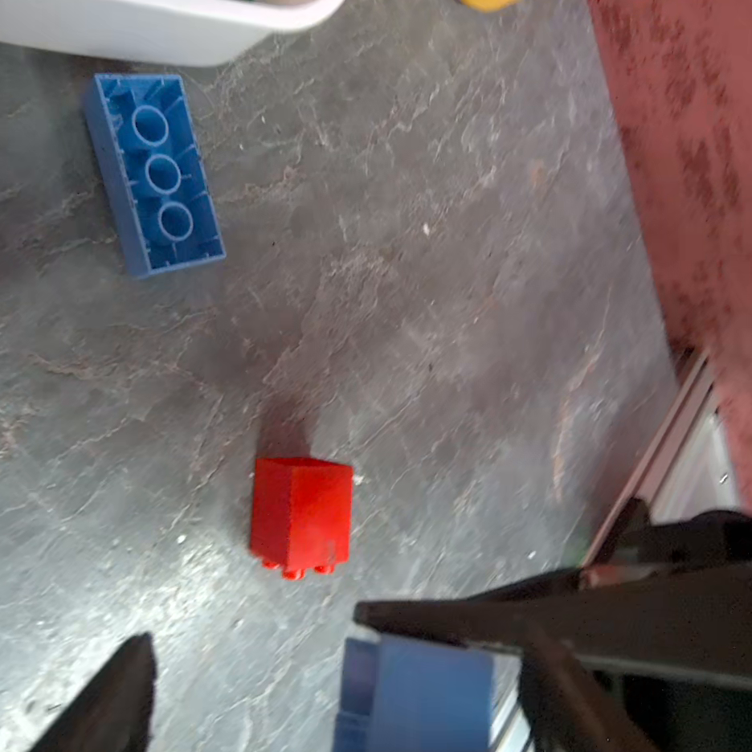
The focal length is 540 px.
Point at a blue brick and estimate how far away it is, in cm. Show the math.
Position in the image: (132, 107)
Opposite edges: (105, 181), (200, 157)
Size in the image = √((200 - 105)² + (181 - 157)²) = 98 px
Real size ≈ 3.5 cm
Distance = focal length · real size / size in the image = 540 · 3.5 / 98 = 19.3 cm
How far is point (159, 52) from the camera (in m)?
0.195
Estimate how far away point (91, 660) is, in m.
0.197
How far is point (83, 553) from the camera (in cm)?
19.7
